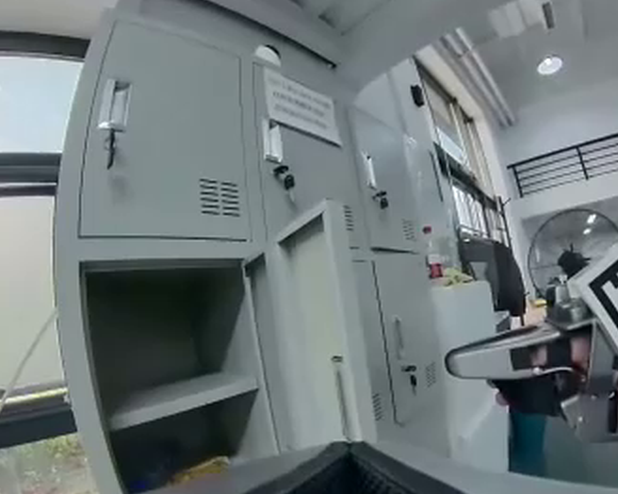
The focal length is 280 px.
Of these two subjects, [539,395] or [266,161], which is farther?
[266,161]

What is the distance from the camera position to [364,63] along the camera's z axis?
165.5 cm

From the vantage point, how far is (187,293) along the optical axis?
0.759 metres

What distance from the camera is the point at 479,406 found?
2.746ft

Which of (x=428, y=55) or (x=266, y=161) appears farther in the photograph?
(x=428, y=55)

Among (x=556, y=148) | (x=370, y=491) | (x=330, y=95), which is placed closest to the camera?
(x=370, y=491)

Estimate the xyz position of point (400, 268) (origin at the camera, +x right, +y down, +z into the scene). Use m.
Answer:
(0.255, 0.056, 0.770)

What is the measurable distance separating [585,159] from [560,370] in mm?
7514

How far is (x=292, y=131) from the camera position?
0.636m

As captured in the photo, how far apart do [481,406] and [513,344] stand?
0.969 m

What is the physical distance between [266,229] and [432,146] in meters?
2.450

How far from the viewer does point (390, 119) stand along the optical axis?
2.033 m

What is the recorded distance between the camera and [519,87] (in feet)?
17.411

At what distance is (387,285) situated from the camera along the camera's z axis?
0.711m

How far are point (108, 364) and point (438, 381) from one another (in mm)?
931

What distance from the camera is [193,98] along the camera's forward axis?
0.495 m

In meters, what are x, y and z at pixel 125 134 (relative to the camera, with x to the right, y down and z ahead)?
(-0.278, -0.178, 0.403)
